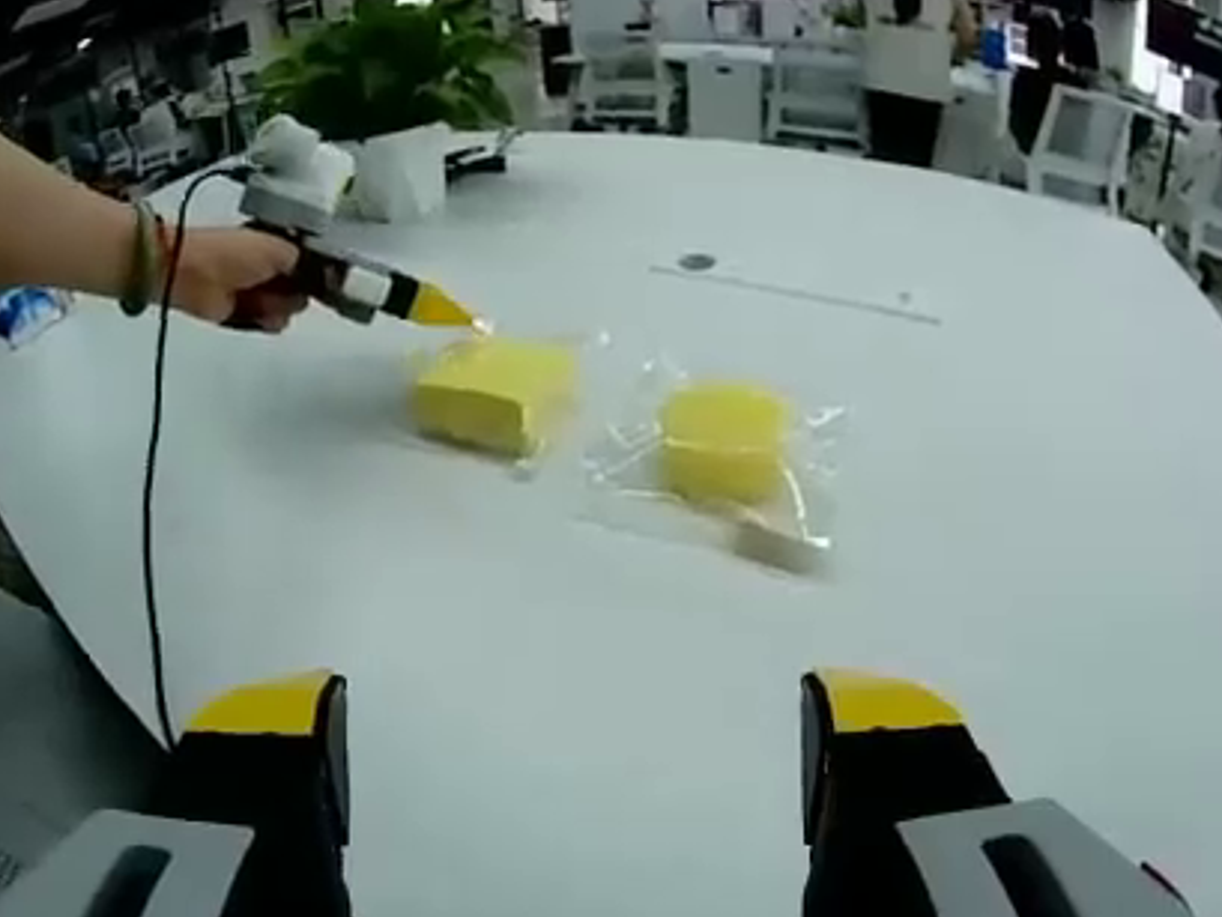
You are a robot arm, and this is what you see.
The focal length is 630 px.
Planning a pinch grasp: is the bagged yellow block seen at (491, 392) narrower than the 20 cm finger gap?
yep
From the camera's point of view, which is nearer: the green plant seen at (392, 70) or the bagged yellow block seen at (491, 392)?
bagged yellow block
